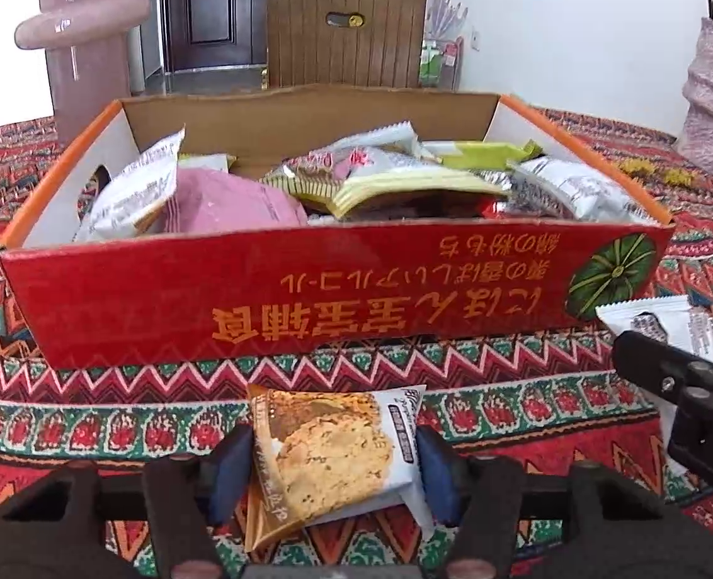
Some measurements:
**Question:** When you look at this picture and think about how far things are from the camera, which would you say is nearer, the biscuit pack at (332, 458) or pixel (46, 365)?
**Answer:** biscuit pack at (332, 458)

**Question:** How much distance separates the camera from pixel (379, 296) in millimeters? Roughly is fine. Just the number.
**Answer:** 196

**Question:** How far off is pixel (261, 522) from whoever took this picture in millimeters? Roughly is fine. Just the number.
**Answer:** 133

**Question:** Does pixel (231, 374) appear deeper in the image than pixel (691, 364)? Return a boolean.
**Answer:** true

**Question:** Estimate the extra distance from the camera to pixel (257, 41) compared with pixel (23, 86). [millimeters] Roughly is fine. Just the number.
**Answer:** 2033

**Question:** How far is pixel (46, 365) located from the biscuit pack at (332, 458) in millimeters? Roughly is fine. Just the number.
**Answer:** 154

